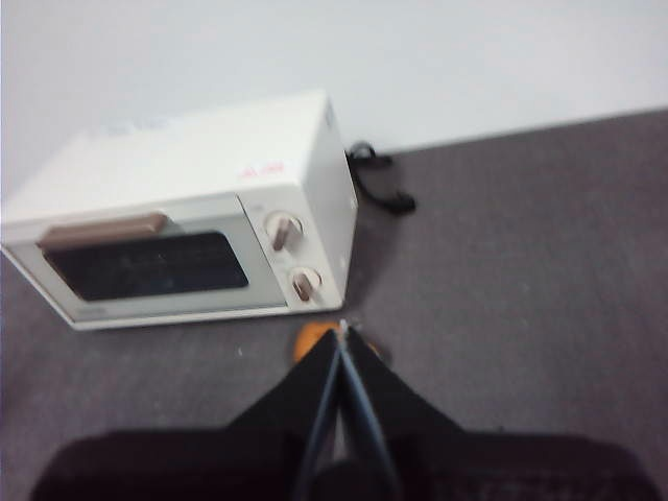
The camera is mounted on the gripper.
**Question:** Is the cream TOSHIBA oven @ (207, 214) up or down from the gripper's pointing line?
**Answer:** down

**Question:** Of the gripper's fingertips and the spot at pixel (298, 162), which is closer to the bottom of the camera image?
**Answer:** the gripper's fingertips

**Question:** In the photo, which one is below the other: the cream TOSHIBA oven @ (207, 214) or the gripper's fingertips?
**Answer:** the gripper's fingertips

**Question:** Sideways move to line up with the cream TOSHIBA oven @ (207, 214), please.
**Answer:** 12.9 cm to the left

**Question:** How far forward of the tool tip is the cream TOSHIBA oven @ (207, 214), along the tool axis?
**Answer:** about 31.9 cm

